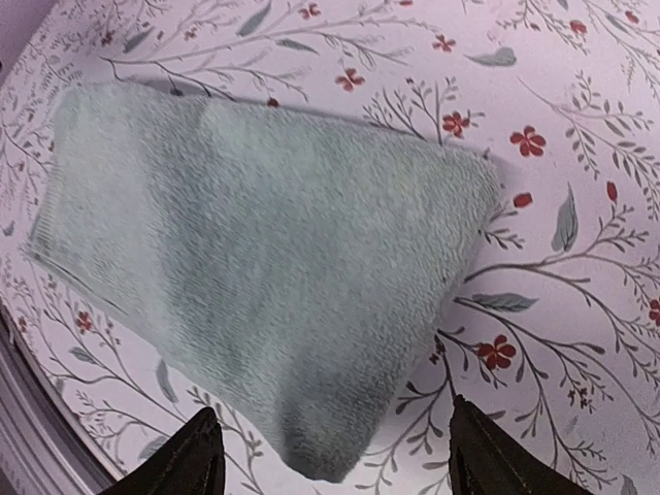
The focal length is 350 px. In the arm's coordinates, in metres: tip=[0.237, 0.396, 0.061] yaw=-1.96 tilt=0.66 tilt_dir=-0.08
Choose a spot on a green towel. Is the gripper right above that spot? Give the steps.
Green towel: at (259, 268)
Going straight down, the gripper lands at: (345, 412)
Gap right in the picture ~ -0.038 m
Gap up in the picture ~ 0.051 m
Picture right, in the arm's axes = (cos(yaw), sin(yaw)) = (cos(-1.96), sin(-1.96)) = (-0.379, -0.925)
Picture up, in the arm's axes = (-sin(yaw), cos(yaw)) = (0.925, -0.379)
Move = gap right * picture right + gap up * picture up = -0.038 * (-0.379, -0.925) + 0.051 * (0.925, -0.379) = (0.062, 0.016) m
New position = tip + move = (0.237, 0.396) + (0.062, 0.016) = (0.299, 0.412) m
Length of the move = sqrt(0.062**2 + 0.016**2) = 0.064 m
Lined up (within 0.02 m)? 0.064 >= 0.02, so no
